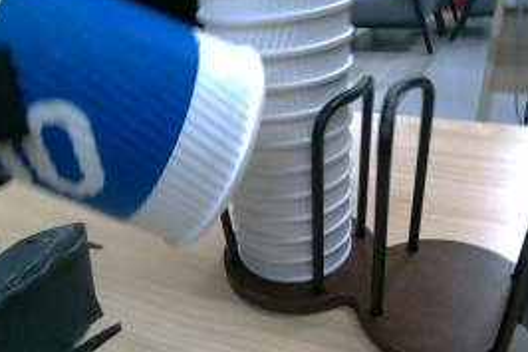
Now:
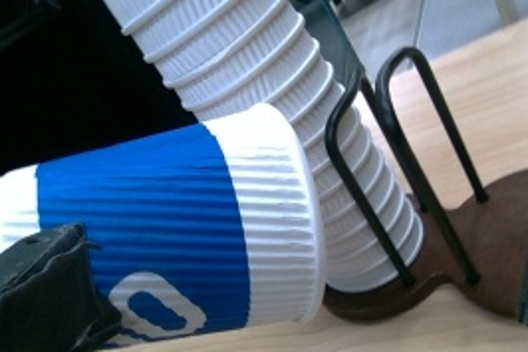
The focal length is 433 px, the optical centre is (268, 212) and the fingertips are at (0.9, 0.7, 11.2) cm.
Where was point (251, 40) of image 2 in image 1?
out of view
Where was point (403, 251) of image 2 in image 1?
[327, 260]
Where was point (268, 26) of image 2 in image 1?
out of view
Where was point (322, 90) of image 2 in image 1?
[332, 75]
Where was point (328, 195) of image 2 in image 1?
[289, 174]
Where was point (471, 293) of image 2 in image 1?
[367, 324]
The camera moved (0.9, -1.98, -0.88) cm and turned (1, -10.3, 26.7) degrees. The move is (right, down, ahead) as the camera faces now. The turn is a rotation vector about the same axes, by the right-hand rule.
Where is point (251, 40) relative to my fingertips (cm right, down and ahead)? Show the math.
In image 1: out of view, so can't triangulate
Estimated depth: about 19.5 cm
Right of the camera = (x - centre x) * depth / focal length = (251 - 268) * 19.5 / 433 = -0.8 cm
Down from the camera = (y - centre y) * depth / focal length = (40 - 212) * 19.5 / 433 = -7.7 cm
From the fingertips = (right, down, depth) - fingertips = (-0.8, -7.7, 19.5) - (0.9, 0.7, 11.2) = (-1.7, -8.4, 8.3) cm
Would closing now pinch that exact spot? no
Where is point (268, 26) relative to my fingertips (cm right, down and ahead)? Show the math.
In image 1: out of view, so can't triangulate
Estimated depth: about 19.7 cm
Right of the camera = (x - centre x) * depth / focal length = (268 - 268) * 19.7 / 433 = 0.0 cm
Down from the camera = (y - centre y) * depth / focal length = (26 - 212) * 19.7 / 433 = -8.5 cm
From the fingertips = (right, down, depth) - fingertips = (0.0, -8.5, 19.7) - (0.9, 0.7, 11.2) = (-0.9, -9.2, 8.5) cm
Would closing now pinch that exact spot? no
